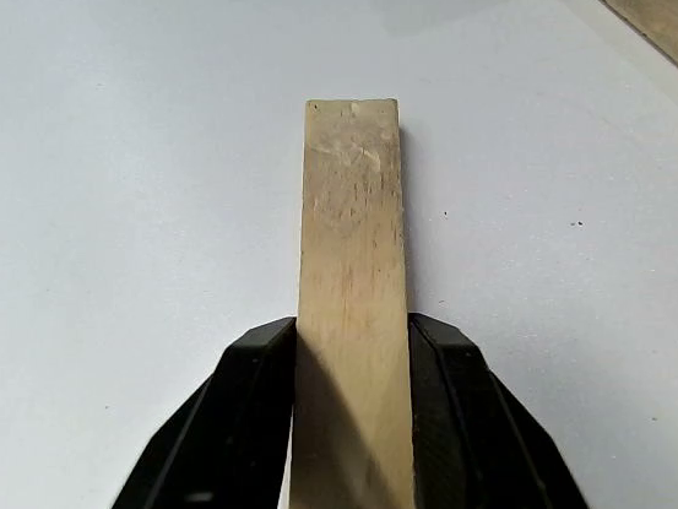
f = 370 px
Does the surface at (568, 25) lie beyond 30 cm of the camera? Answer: nope
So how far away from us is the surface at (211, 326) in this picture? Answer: It's about 11.8 cm away.
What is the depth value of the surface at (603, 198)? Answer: Looks like 12.4 cm.
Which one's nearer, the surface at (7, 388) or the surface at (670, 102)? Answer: The surface at (7, 388) is nearer the lens.
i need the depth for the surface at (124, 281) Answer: That's 12.6 cm.
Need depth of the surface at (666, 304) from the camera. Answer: Around 10.7 cm.
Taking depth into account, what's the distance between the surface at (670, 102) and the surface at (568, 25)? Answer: That's roughly 5.1 cm.
